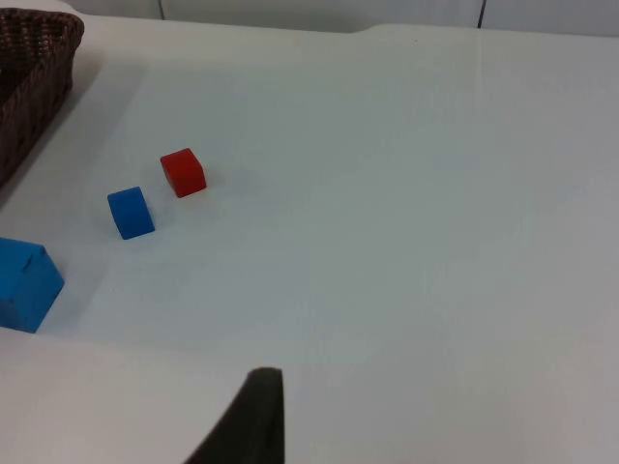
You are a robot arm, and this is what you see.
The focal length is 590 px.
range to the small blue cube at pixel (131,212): 49.5 cm
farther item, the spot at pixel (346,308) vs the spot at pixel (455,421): the spot at pixel (346,308)
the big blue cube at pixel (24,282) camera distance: 43.1 cm
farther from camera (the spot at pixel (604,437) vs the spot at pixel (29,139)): the spot at pixel (29,139)
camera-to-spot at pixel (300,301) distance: 46.6 cm
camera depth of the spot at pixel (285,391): 41.7 cm
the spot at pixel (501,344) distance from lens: 43.7 cm
